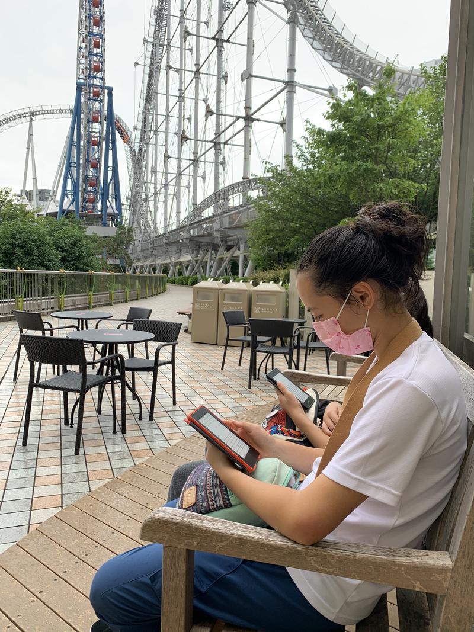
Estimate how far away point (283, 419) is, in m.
2.072
